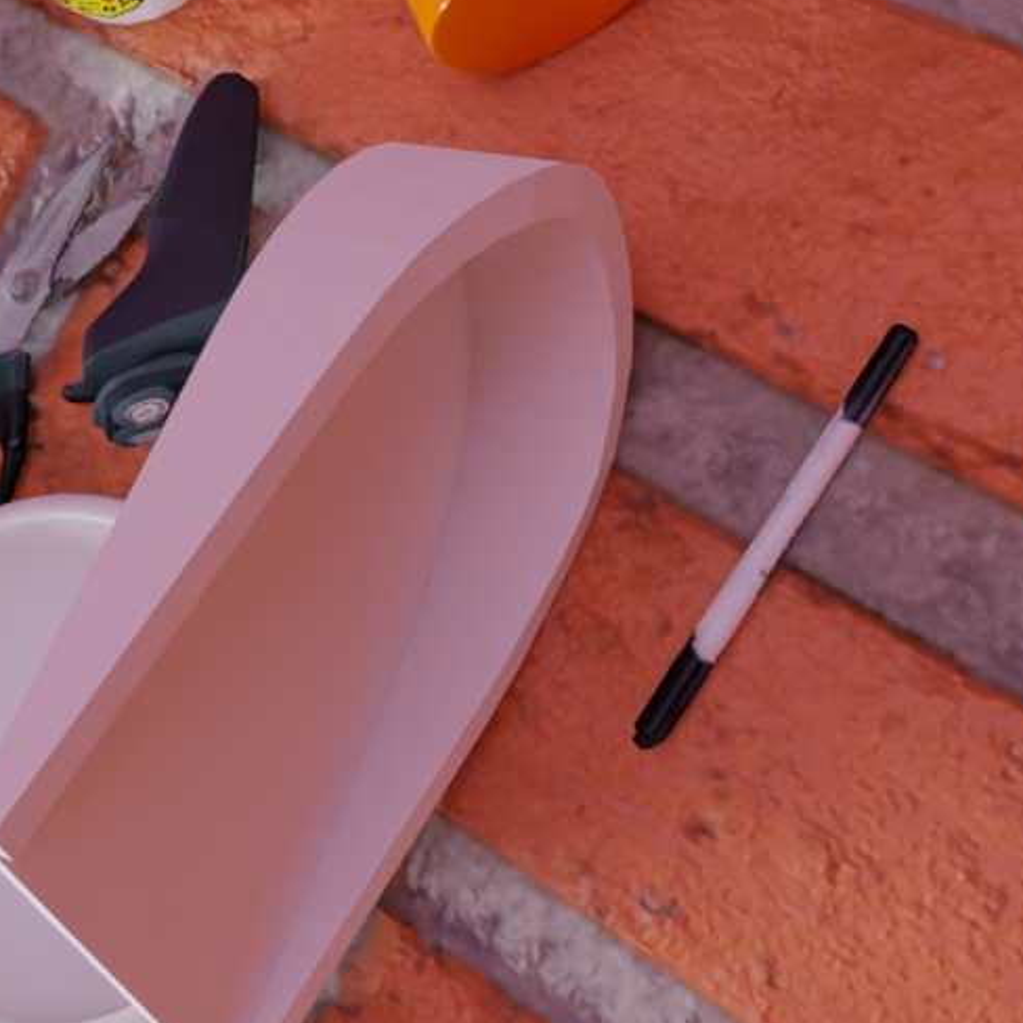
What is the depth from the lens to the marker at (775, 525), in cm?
58.7
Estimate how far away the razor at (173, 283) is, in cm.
67.0
